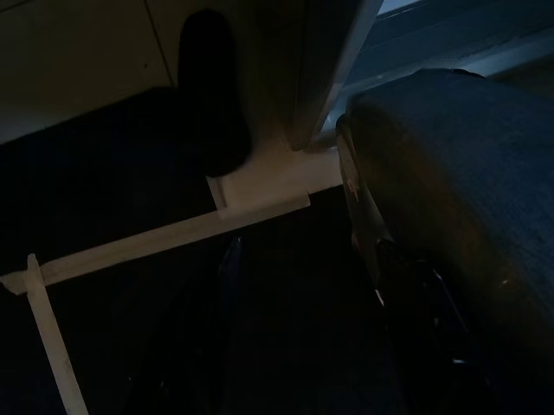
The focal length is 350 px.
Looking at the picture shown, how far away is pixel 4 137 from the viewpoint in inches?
20.11

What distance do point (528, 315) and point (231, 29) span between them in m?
0.513

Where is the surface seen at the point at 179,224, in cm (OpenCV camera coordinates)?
(-14.3, 2.7, 50.0)

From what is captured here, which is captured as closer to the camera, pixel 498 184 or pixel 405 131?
pixel 498 184

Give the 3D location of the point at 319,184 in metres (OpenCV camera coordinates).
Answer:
(0.055, -0.029, 0.493)

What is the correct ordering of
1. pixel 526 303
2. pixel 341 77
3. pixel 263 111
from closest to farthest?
pixel 526 303 < pixel 341 77 < pixel 263 111

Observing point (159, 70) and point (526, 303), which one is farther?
point (159, 70)

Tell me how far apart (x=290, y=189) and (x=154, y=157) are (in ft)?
0.653

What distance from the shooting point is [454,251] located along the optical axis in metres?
0.085

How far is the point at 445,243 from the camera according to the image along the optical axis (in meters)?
0.088

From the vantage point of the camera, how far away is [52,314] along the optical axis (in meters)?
0.510

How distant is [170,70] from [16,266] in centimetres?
36.4

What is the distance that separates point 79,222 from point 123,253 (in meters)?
0.079

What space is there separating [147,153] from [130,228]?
111 mm

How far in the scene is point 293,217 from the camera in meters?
0.494

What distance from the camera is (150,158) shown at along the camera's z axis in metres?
0.502

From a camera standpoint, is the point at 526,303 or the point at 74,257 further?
the point at 74,257

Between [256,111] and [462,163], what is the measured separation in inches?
16.99

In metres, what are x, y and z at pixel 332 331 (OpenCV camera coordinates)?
(0.074, 0.178, 0.495)

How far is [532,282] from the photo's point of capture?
6.9 cm

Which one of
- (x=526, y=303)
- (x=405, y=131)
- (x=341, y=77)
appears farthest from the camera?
(x=341, y=77)

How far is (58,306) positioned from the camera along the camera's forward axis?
51.0 centimetres

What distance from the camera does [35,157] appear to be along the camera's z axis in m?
0.509
